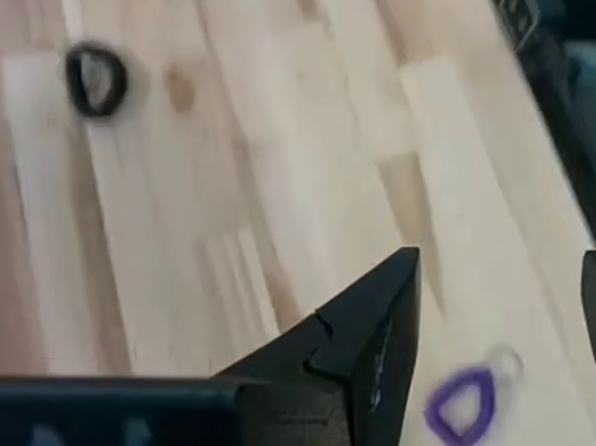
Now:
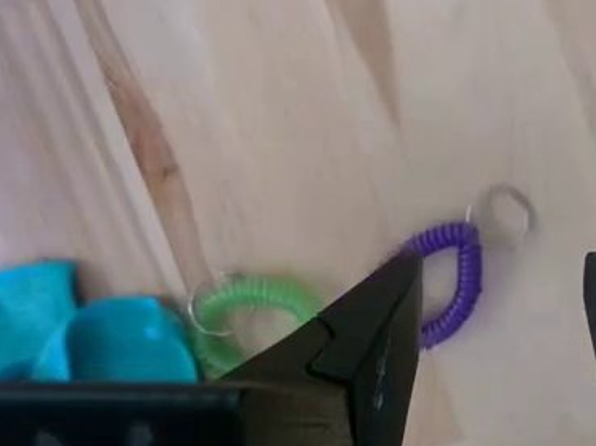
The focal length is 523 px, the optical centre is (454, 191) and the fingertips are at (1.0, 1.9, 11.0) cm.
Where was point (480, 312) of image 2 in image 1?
[494, 428]
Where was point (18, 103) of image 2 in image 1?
[206, 292]
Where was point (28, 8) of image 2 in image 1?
[223, 237]
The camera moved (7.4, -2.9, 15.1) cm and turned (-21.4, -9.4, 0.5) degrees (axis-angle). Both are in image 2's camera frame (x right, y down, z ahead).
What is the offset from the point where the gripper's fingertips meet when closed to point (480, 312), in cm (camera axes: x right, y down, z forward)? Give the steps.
In image 1: (494, 428)
Lens distortion: small
Without the rotation = (494, 428) rotated by (21.4, 9.4, -0.5) degrees = (577, 220)
Disparity in x = 577 - 480 = 97 px
Pixels from centre = 577 - 454 = 123 px
Depth = (focal length × move right - pixels from centre × move ahead) / disparity = (523 × 7.4 - 123 × 15.1) / 97 = (3870.2 - 1857.3) / 97 = 2012.9 / 97 = 20.8 cm
Right of the camera = (x - centre x) × depth / focal length = (480 - 454) × 20.8 / 523 = 1.0 cm
Down from the camera = (y - centre y) × depth / focal length = (312 - 191) × 20.8 / 523 = 4.8 cm
From the fingertips = (right, down, depth) - fingertips = (1.0, 4.8, 20.8) - (1.0, 1.9, 11.0) = (0.0, 2.9, 9.8) cm
Between the fingers? no
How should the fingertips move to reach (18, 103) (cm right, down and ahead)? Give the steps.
In image 1: (206, 292)
Lens distortion: small
Without the rotation = (206, 292) rotated by (21.4, 9.4, -0.5) degrees = (305, 95)
Disparity in x = 305 - 18 = 287 px
Pixels from centre = 305 - 454 = -149 px
Depth = (focal length × move right - pixels from centre × move ahead) / disparity = (523 × 7.4 - (-149) × 15.1) / 287 = (3870.2 - (-2249.9)) / 287 = 6120.1 / 287 = 21.3 cm
Right of the camera ≈ -18.0 cm
Down from the camera ≈ -3.6 cm
From the fingertips = (right, down, depth) - fingertips = (-18.0, -3.6, 21.3) - (1.0, 1.9, 11.0) = (-19.0, -5.5, 10.3) cm
Between the fingers? no
